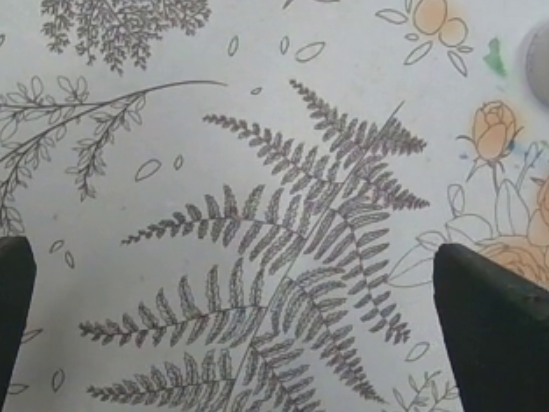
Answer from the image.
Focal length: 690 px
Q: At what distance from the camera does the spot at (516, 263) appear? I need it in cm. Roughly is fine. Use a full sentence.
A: The z-distance from the camera to the spot at (516, 263) is 24 cm.
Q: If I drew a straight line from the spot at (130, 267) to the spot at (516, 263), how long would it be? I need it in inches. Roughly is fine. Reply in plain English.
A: Straight-line distance, the spot at (130, 267) to the spot at (516, 263): 5 in.
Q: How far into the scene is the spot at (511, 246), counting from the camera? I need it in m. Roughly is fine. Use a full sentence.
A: In camera coordinates, the spot at (511, 246) has a depth of 0.24 m.
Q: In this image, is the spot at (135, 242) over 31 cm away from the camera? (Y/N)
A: N
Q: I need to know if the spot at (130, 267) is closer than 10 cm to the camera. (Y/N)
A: N
